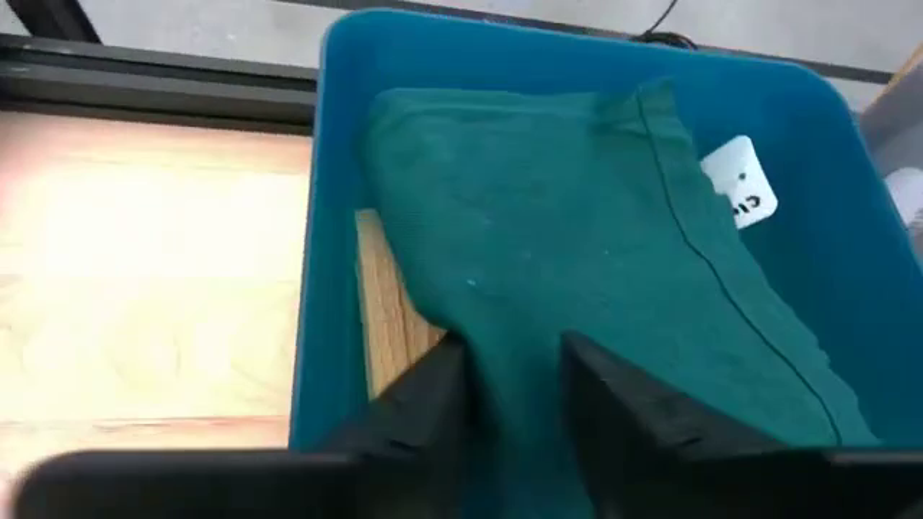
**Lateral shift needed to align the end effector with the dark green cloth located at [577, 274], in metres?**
right: 0.02 m

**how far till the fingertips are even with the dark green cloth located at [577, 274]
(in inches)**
~1 in

